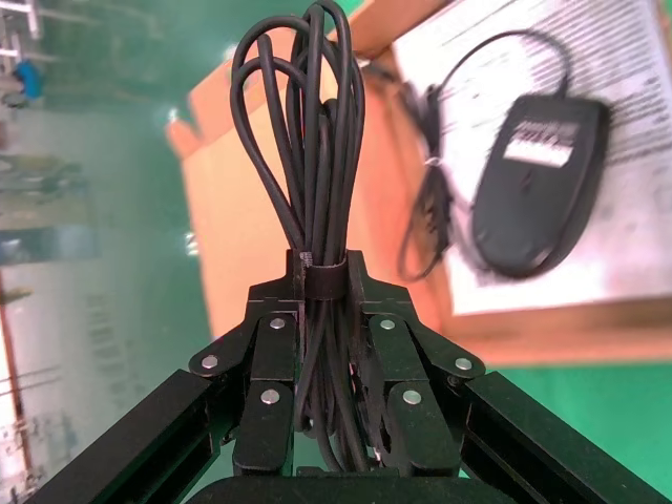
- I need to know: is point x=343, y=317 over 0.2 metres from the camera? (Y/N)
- N
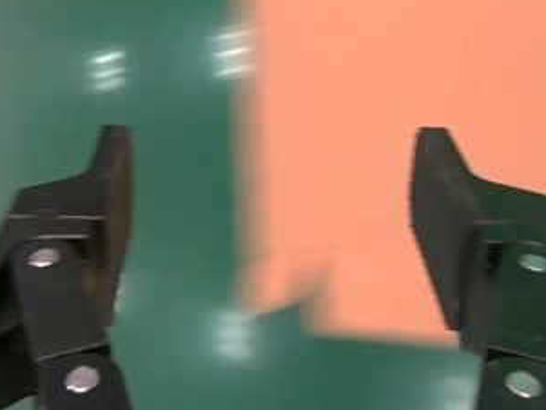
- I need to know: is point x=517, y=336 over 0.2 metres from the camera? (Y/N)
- N
